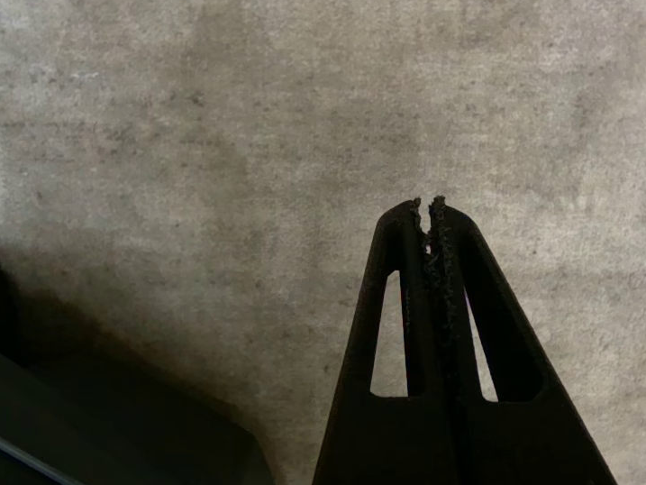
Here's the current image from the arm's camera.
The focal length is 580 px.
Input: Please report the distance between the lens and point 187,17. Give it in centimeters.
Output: around 41.7 centimeters
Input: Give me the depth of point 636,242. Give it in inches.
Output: around 17.6 inches
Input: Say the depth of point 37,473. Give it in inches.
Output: around 11.3 inches
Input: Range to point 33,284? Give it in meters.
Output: around 0.494 meters
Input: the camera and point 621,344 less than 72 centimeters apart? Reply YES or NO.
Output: YES
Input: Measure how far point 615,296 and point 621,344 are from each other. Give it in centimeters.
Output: around 4.6 centimeters
